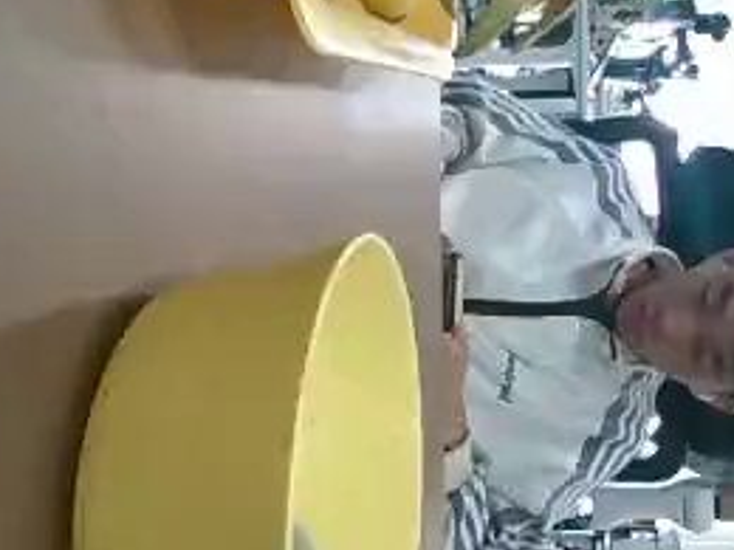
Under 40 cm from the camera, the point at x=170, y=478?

yep

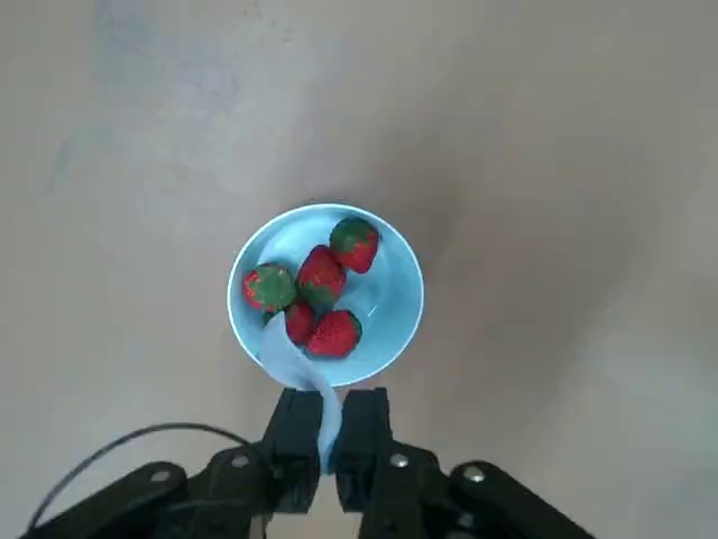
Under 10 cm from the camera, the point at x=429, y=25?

nope

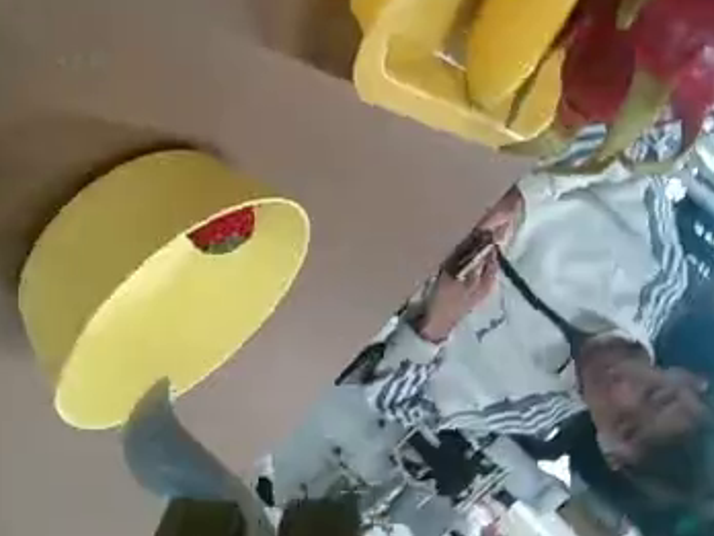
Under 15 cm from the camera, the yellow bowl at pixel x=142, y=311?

nope

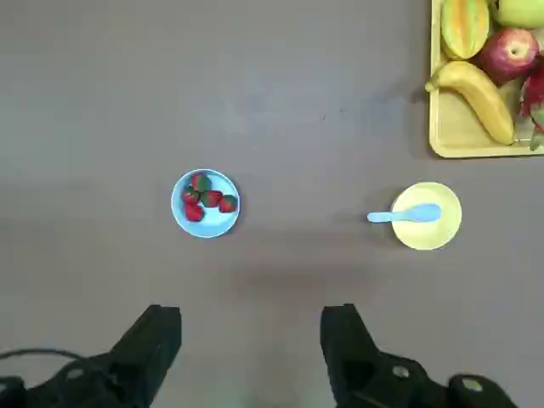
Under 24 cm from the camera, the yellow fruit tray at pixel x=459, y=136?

nope

